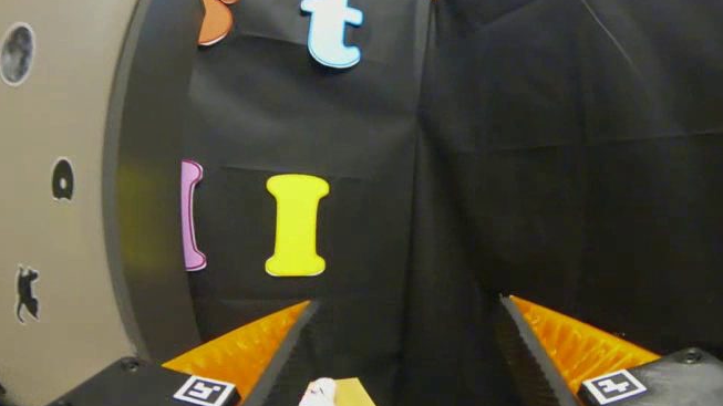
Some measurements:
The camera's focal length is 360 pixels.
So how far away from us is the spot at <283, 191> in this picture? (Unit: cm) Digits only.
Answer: 87.8
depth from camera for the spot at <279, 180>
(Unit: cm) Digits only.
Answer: 87.1
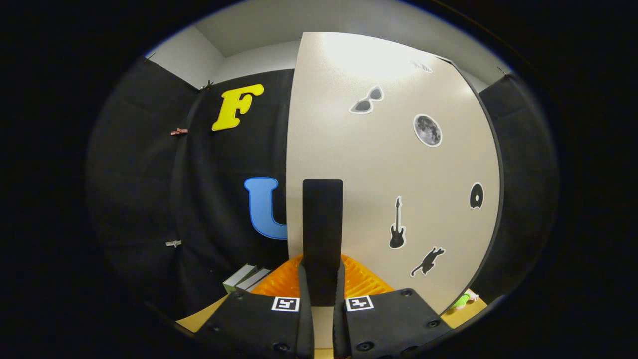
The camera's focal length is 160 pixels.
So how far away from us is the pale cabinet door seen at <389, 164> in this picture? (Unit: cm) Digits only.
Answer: 17.5
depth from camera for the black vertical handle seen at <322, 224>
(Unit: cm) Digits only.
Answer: 12.3
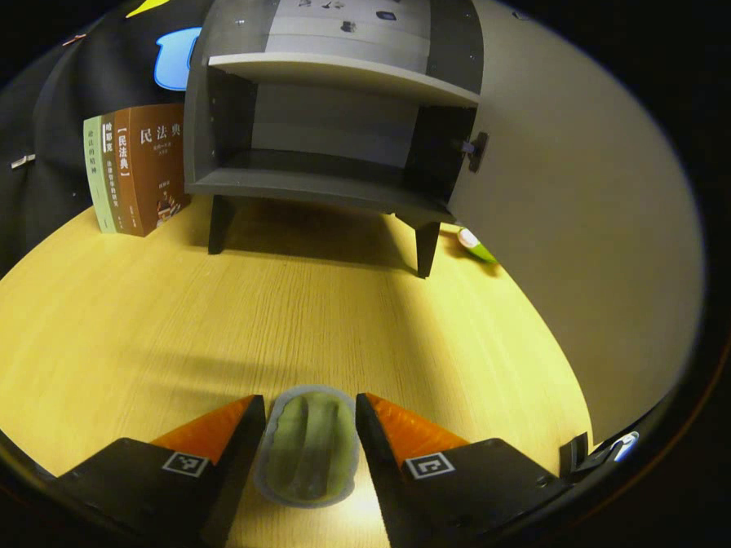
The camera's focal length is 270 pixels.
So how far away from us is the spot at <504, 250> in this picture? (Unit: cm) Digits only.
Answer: 23.6
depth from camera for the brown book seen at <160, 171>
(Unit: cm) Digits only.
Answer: 31.7
